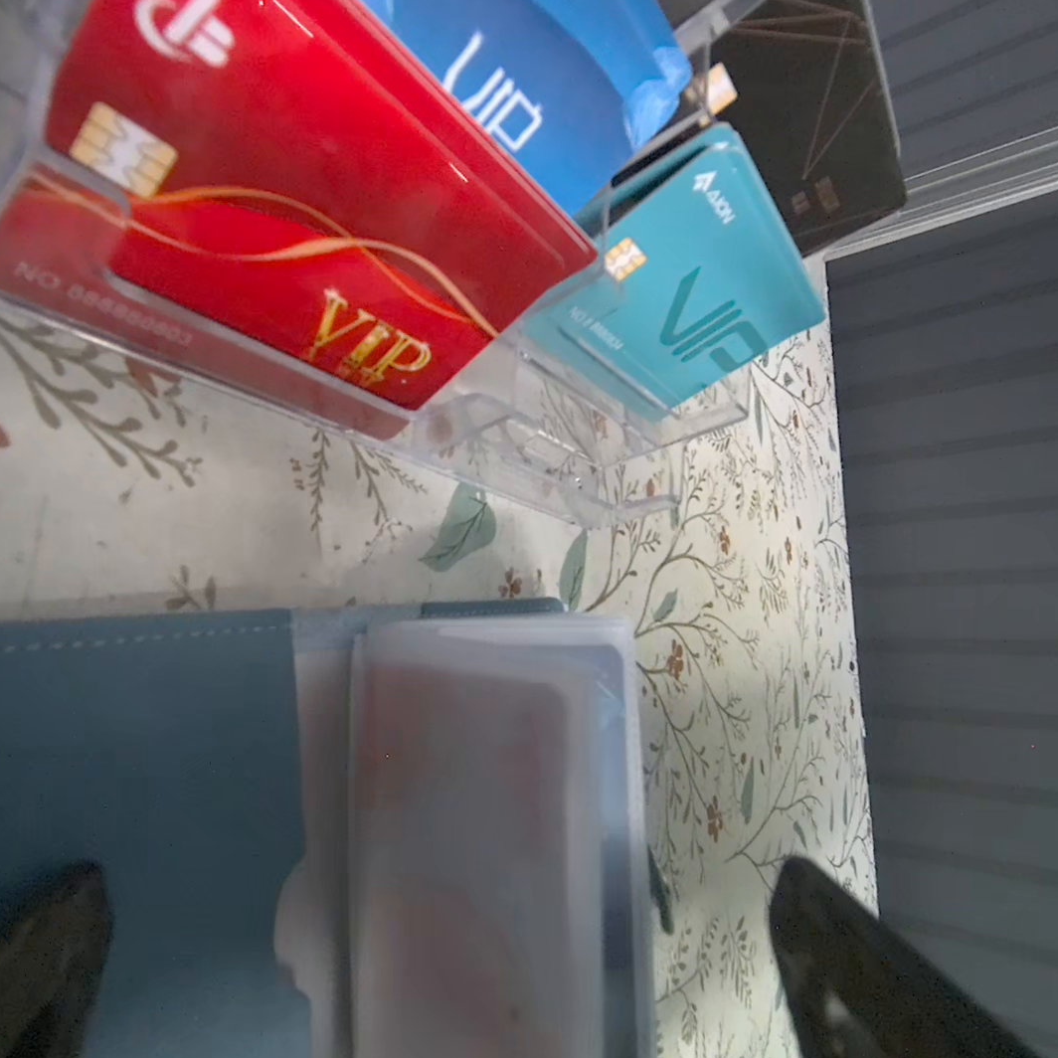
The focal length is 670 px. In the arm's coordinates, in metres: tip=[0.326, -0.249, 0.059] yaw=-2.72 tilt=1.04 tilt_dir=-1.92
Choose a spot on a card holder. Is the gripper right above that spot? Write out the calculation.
Card holder: at (99, 745)
Spot straight below the gripper: (254, 851)
Gap right in the image ≈ -0.029 m
Gap up in the image ≈ 0.019 m
Image right, in the arm's axes = (cos(yaw), sin(yaw)) = (cos(-2.72), sin(-2.72)) = (-0.912, -0.409)
Image up, in the arm's axes = (-sin(yaw), cos(yaw)) = (0.409, -0.912)
Move = gap right * image right + gap up * image up = -0.029 * (-0.912, -0.409) + 0.019 * (0.409, -0.912) = (0.034, -0.005) m
New position = tip + move = (0.326, -0.249) + (0.034, -0.005) = (0.360, -0.254) m
Distance to move = sqrt(0.034^2 + (-0.005)^2) = 0.034 m
Lined up (within 0.02 m)? 0.034 >= 0.02, so no
